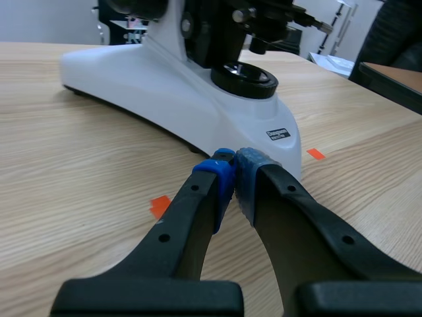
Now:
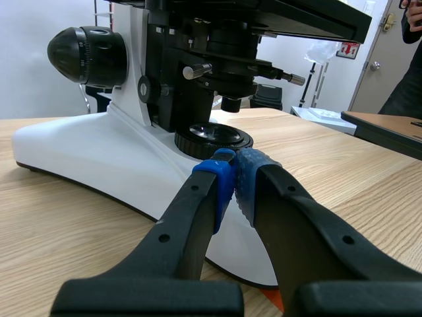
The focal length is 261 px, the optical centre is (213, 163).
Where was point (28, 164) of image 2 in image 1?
[74, 87]
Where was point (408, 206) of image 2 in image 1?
[403, 156]
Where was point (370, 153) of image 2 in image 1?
[380, 107]
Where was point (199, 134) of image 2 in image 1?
[232, 71]
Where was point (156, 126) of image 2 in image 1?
[191, 61]
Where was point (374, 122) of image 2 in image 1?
[391, 76]
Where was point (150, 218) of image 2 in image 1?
[184, 143]
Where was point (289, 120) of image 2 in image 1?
[306, 67]
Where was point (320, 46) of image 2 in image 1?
out of view
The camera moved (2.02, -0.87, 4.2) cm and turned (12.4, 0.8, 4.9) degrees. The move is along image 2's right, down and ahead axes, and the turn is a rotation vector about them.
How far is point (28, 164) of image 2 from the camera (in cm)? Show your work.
In image 1: (74, 87)
Lens distortion: small
Corrected for the turn = (74, 87) rotated by (-12.4, -0.8, -4.9) degrees = (71, 157)
Disparity in x = 71 - 28 = 43 px
Pixels from centre = 71 - 213 = -142 px
Depth = (focal length * move right - pixels from centre * move ahead) / disparity = (261 * 2.02 - (-142) * 4.2) / 43 = (527.22 - (-596.4)) / 43 = 1123.62 / 43 = 26.1 cm
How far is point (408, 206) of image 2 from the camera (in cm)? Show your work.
In image 1: (403, 156)
Lens distortion: small
Corrected for the turn = (403, 156) rotated by (-12.4, -0.8, -4.9) degrees = (401, 197)
Disparity in y = 197 - 206 = -9 px, too small to triangulate
Depth by eye ≈ 33.9 cm
